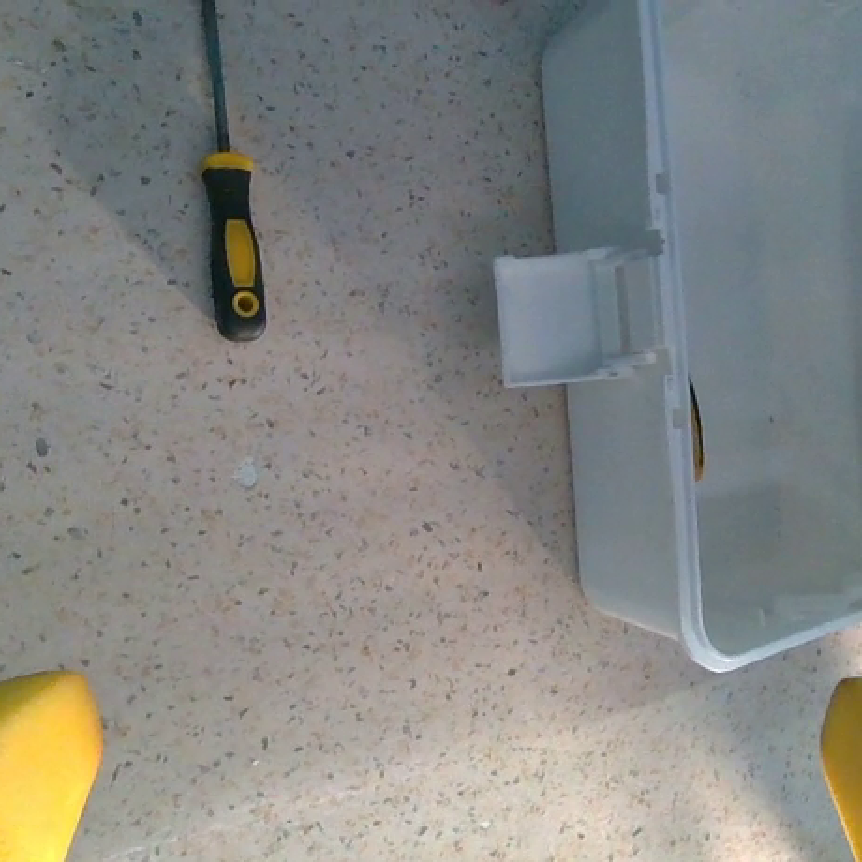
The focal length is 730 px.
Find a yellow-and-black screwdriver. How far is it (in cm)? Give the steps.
Pixel: (237, 285)
Edges: (202, 172), (251, 168)
Apparent size = √((251 - 202)² + (172 - 168)²) = 49 px
Real size ≈ 1.6 cm
Depth = focal length × real size / apparent size = 730 × 1.6 / 49 = 23.8 cm
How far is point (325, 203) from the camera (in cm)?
26.5
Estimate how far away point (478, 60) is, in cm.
29.5
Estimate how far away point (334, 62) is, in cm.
26.6
